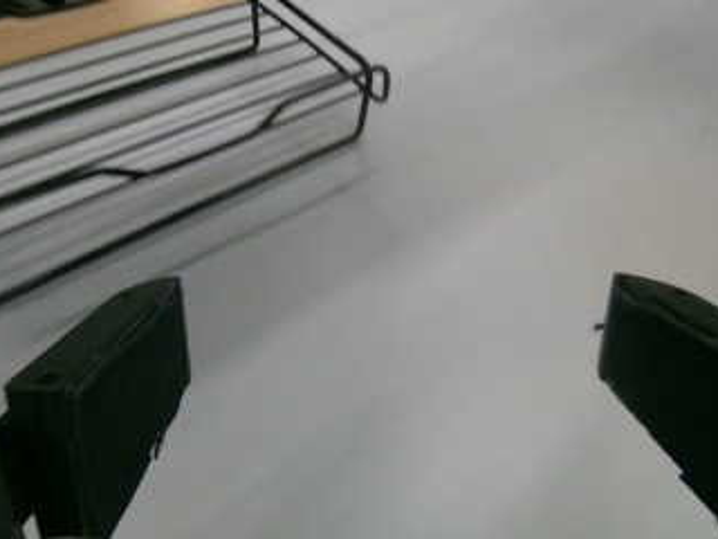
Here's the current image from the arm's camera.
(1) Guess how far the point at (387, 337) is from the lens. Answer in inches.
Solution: about 7.9 inches
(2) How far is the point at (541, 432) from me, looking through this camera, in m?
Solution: about 0.184 meters
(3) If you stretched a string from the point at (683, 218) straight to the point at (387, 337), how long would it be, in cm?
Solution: about 18.2 centimeters
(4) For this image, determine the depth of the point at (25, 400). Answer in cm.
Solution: about 6.0 centimeters
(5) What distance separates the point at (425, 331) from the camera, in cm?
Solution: about 20.6 centimeters
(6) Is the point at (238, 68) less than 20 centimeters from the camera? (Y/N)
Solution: N
